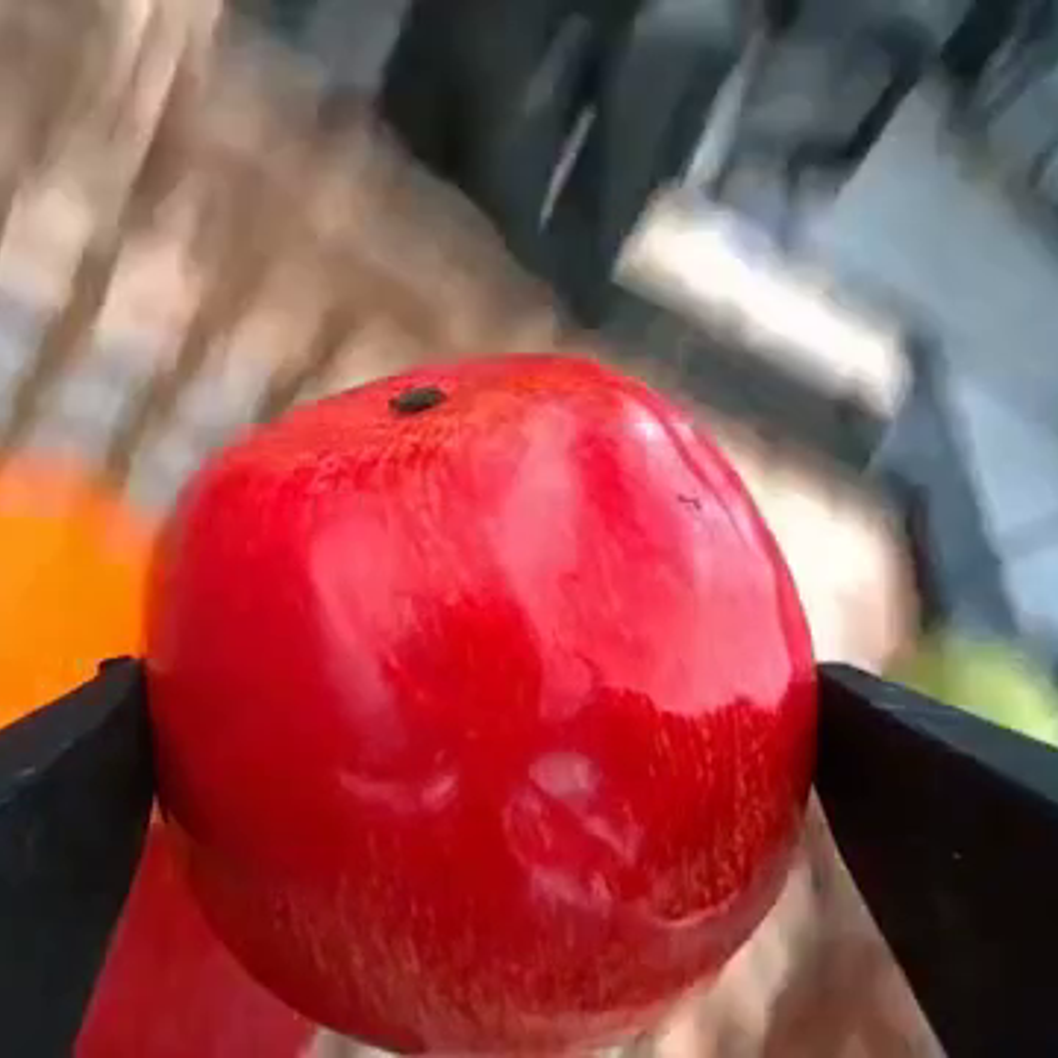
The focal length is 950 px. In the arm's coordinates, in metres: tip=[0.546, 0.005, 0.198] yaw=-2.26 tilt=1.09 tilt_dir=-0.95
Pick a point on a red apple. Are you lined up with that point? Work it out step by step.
Red apple: pixel (483, 692)
Going straight down, the gripper lands at: (497, 694)
Offset right in the image ≈ -0.015 m
Offset up in the image ≈ -0.013 m
Image right, in the arm's axes = (cos(yaw), sin(yaw)) = (cos(-2.26), sin(-2.26)) = (-0.636, -0.772)
Image up, in the arm's axes = (-sin(yaw), cos(yaw)) = (0.772, -0.636)
Move = offset right * image right + offset up * image up = -0.015 * (-0.636, -0.772) + (-0.013) * (0.772, -0.636) = (0.000, 0.020) m
New position = tip + move = (0.546, 0.005) + (0.000, 0.020) = (0.546, 0.025) m
Length of the move = sqrt(0.000^2 + 0.020^2) = 0.02000 m
Lined up (within 0.02 m)? 0.02000 >= 0.02, so no
